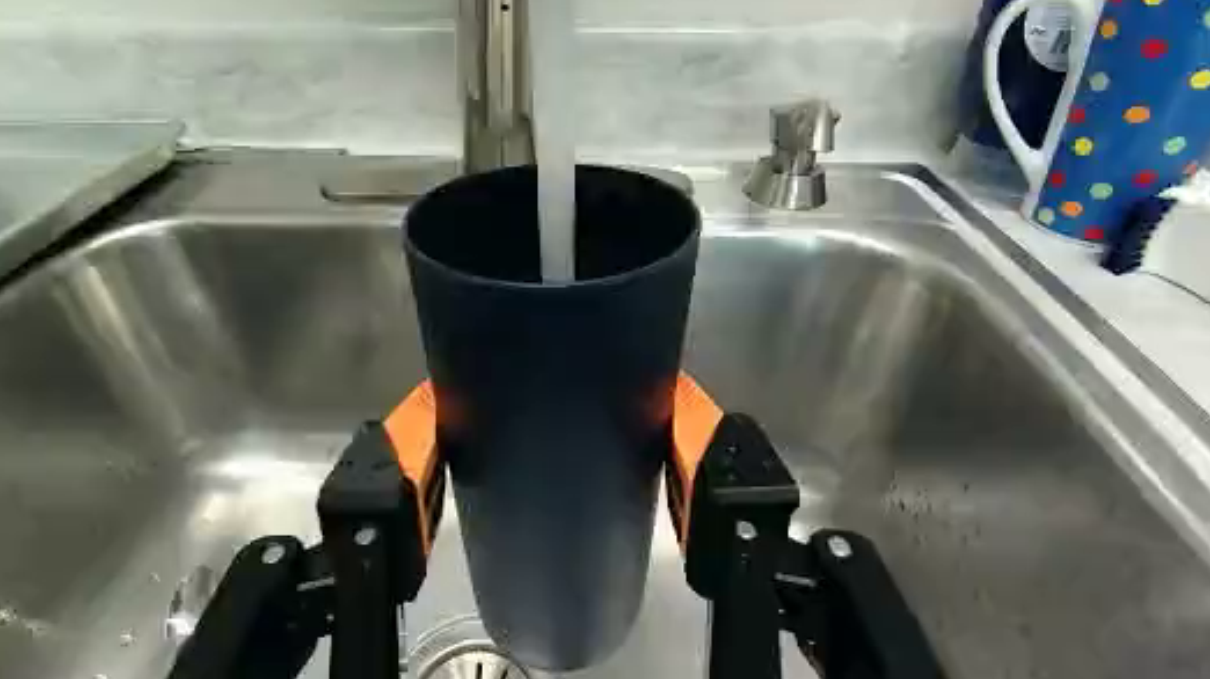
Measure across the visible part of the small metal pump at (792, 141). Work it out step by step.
Actual size ~ 6.7 cm
Edge pixels: (782, 210), (798, 102)
Size in the image = sqrt((798 - 782)**2 + (210 - 102)**2) = 109 px
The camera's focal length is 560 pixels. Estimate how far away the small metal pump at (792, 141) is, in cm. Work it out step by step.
Distance from the camera = focal length * actual size / size in the image = 560 * 6.7 / 109 = 34.4 cm
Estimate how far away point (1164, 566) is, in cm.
18.8
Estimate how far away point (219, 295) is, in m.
0.388
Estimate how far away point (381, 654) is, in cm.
10.0
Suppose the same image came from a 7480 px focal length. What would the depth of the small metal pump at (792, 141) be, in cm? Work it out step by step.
Distance from the camera = focal length * actual size / size in the image = 7480 * 6.7 / 109 = 459.8 cm
